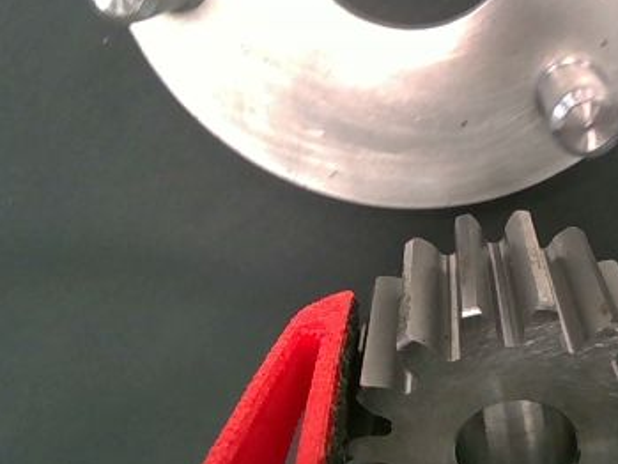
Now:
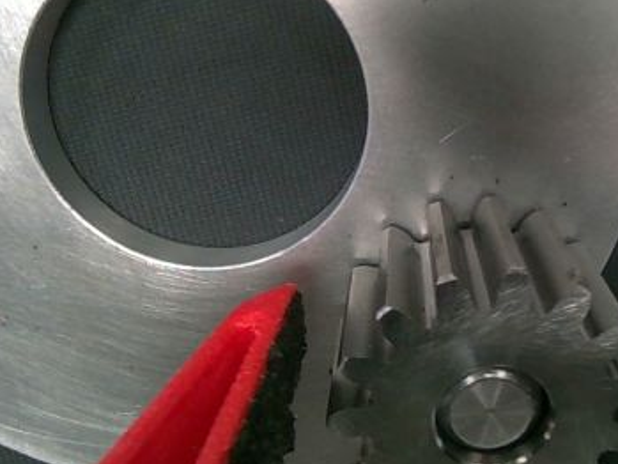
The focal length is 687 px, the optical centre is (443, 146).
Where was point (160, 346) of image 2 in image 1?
[348, 83]
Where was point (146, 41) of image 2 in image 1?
out of view
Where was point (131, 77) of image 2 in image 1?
out of view
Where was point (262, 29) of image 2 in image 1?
out of view
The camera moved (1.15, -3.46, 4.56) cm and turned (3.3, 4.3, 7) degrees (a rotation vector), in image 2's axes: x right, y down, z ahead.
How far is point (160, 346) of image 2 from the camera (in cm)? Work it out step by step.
Match in image 1: (348, 83)
Lens distortion: small
With the camera's turn undone = (348, 83) rotated by (-3.3, -4.3, -7) degrees = (291, 137)
Parallax in y = 137 - 346 = -209 px
Pixels from centre = 137 - 146 = -9 px
Depth = (focal length * move down - pixels from centre * move ahead) / parallax = (687 * (-3.46) - (-9) * 4.56) / (-209) = (-2377.02 - (-41.04)) / (-209) = -2335.98 / (-209) = 11.2 cm
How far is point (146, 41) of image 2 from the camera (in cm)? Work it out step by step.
Match in image 1: out of view, so can't triangulate
Depth ~ 10.2 cm
